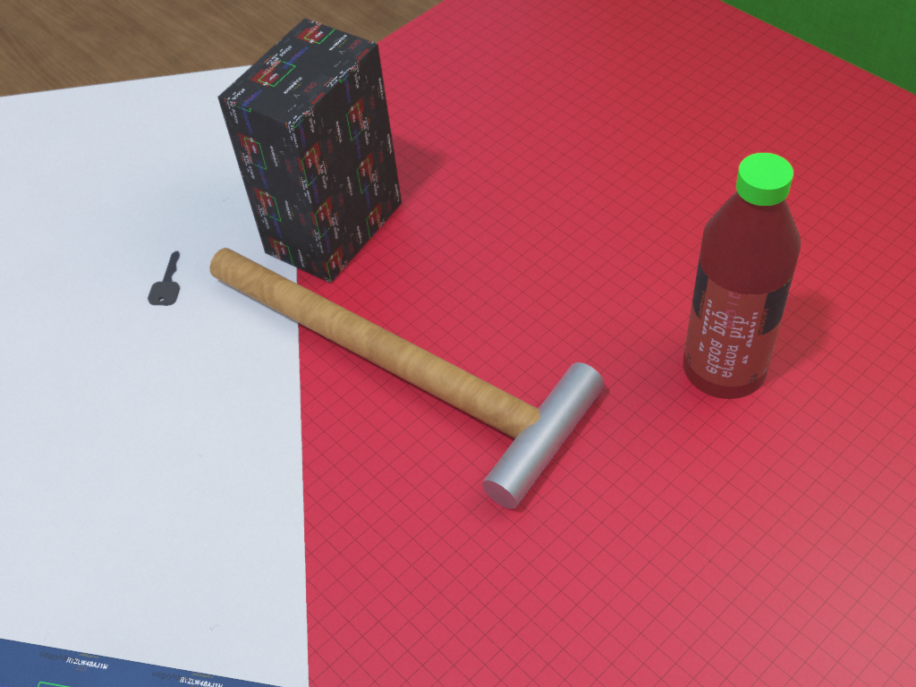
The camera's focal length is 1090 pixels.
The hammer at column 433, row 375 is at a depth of 75 cm.
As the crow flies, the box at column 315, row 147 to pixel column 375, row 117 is 7 cm.
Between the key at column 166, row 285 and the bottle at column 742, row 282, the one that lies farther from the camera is the key.
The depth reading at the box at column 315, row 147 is 74 cm.
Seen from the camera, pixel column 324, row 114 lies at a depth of 74 cm.
